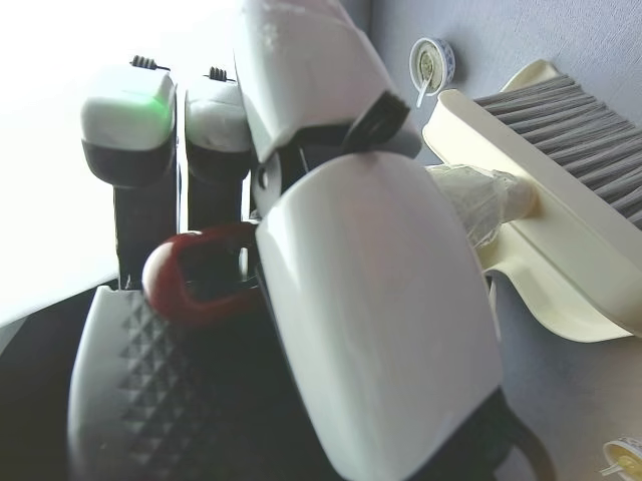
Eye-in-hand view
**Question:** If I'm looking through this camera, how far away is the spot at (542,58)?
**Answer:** 18.3 centimeters

